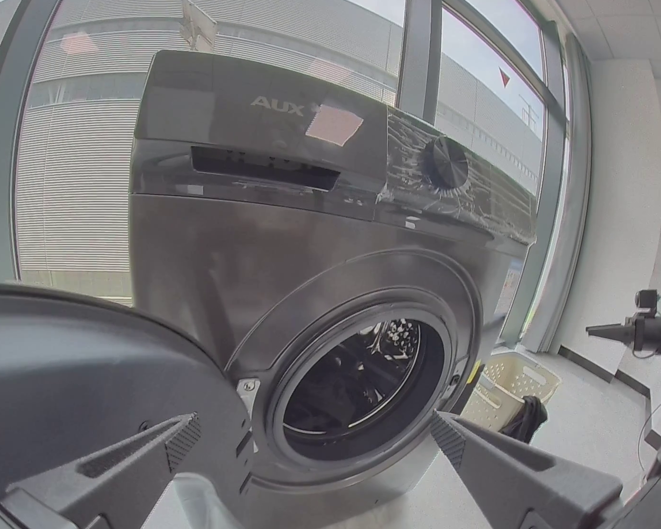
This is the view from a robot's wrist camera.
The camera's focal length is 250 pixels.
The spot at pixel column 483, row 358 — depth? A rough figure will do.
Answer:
445 millimeters.
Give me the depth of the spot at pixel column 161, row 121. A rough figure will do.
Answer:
149 millimeters.
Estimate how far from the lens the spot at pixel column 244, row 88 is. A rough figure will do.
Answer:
177 millimeters.
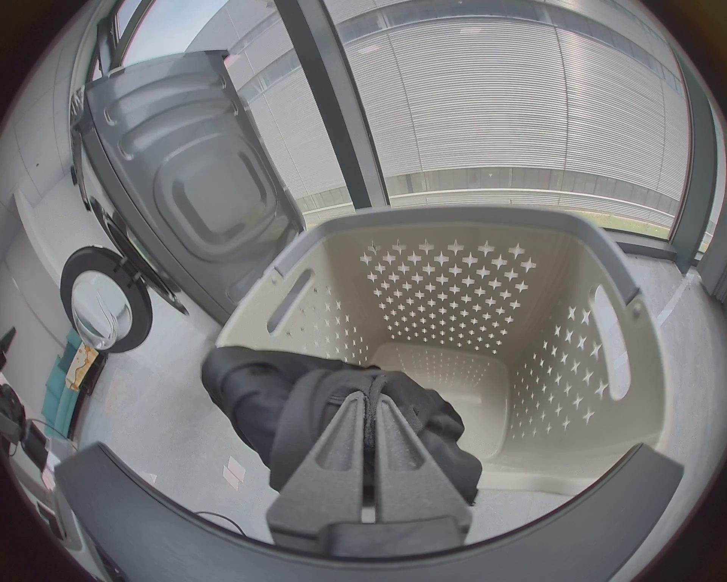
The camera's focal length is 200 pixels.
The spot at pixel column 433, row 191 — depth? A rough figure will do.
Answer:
639 millimeters.
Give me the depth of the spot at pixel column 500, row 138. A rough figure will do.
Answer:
420 millimeters.
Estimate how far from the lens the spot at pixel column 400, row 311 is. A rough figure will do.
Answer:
383 millimeters.
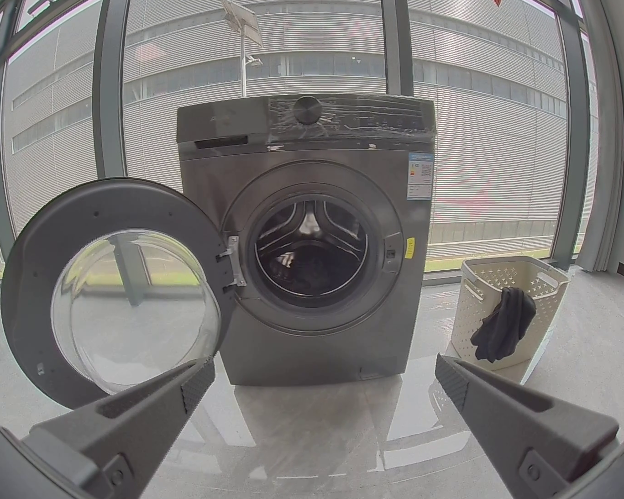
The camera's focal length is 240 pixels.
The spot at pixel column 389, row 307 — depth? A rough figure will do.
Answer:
622 millimeters.
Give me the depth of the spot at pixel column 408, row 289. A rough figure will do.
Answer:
606 millimeters.
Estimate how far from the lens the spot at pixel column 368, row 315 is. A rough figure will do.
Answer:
630 millimeters.
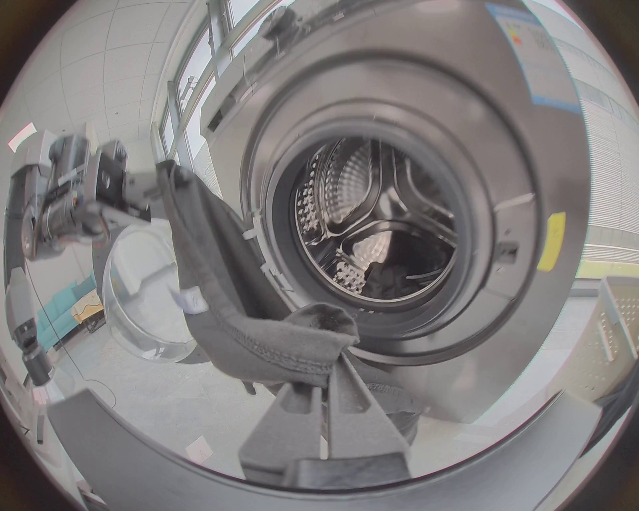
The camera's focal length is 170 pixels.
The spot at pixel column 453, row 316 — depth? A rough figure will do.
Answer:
176 millimeters.
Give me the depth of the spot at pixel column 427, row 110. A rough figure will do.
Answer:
109 millimeters.
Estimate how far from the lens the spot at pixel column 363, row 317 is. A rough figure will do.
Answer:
301 millimeters.
